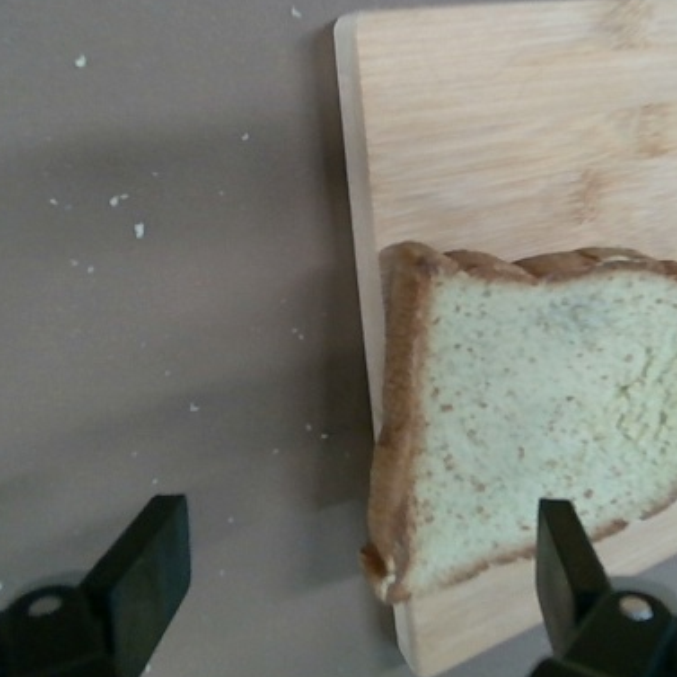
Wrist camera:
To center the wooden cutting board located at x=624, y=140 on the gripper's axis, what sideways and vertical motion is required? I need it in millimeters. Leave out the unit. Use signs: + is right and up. (84, 95)
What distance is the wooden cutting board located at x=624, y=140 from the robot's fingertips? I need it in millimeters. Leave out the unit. 154
